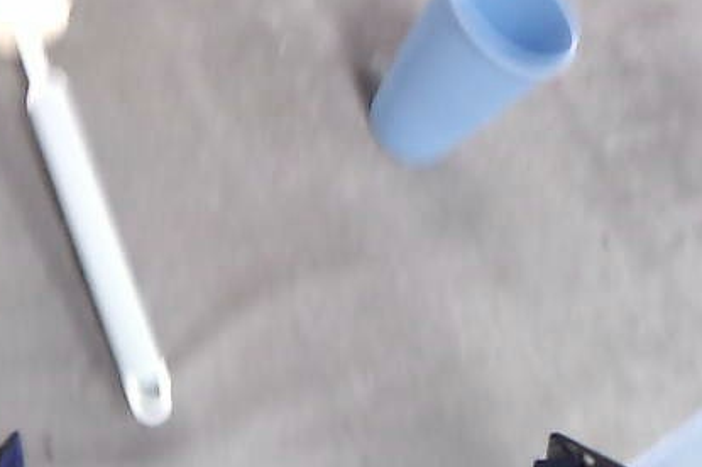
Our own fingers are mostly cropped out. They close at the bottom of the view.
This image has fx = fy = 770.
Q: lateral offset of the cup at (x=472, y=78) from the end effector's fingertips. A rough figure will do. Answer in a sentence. Centering the tool tip on the cup at (x=472, y=78) calls for a sideways translation of 99 millimetres right.
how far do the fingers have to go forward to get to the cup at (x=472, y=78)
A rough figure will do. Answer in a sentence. To be level with the cup at (x=472, y=78), the gripper must still advance 309 millimetres.
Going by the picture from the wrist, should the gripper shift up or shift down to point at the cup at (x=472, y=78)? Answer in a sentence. Aiming the end effector at the cup at (x=472, y=78) requires, in the camera image, a move up.
